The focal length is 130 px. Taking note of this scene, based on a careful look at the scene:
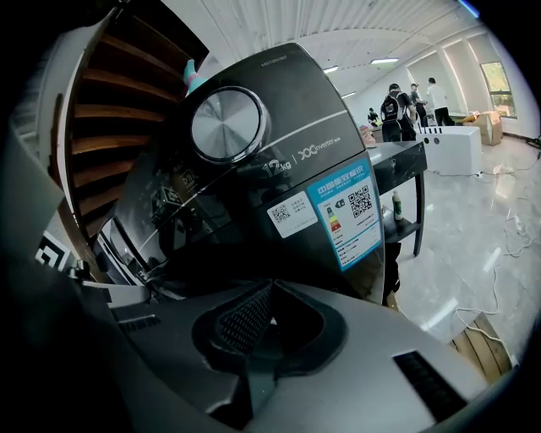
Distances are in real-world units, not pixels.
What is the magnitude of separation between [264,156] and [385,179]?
62.4 centimetres

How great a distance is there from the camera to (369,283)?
6.29 inches

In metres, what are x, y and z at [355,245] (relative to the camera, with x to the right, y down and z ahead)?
(0.094, 0.031, 0.130)

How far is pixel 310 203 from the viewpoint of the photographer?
0.371 feet

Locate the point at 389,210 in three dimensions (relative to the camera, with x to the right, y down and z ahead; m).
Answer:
(0.935, -0.067, 0.819)

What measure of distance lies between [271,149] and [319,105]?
0.192ft

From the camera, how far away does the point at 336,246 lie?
0.423 ft

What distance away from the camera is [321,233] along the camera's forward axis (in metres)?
0.12

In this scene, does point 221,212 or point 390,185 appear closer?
point 221,212

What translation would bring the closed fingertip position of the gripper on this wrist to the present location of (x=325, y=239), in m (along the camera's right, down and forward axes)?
(0.062, -0.031, 0.019)

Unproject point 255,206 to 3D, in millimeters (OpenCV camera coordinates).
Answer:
(-16, -11, 116)

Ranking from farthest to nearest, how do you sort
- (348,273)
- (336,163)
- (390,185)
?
(390,185) > (348,273) > (336,163)

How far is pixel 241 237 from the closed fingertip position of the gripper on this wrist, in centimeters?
4.8

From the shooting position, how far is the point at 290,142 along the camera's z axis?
0.10m

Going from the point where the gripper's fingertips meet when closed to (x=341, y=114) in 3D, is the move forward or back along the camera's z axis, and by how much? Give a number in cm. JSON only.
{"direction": "back", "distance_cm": 2.0}

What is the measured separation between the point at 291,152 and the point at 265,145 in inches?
0.89

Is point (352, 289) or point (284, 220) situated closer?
point (284, 220)

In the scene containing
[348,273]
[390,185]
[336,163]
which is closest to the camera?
[336,163]

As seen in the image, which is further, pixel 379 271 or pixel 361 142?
pixel 379 271

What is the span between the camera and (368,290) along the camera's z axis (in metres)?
0.17

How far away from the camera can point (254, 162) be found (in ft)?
0.34

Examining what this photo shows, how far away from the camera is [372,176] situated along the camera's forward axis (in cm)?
10.5

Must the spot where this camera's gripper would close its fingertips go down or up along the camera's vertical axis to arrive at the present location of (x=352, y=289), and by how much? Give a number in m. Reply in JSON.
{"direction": "down", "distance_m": 0.054}

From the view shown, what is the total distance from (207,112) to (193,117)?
0.01 m

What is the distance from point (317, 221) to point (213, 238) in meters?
0.11

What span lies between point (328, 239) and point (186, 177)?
157mm

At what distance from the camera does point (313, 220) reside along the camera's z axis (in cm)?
11.8
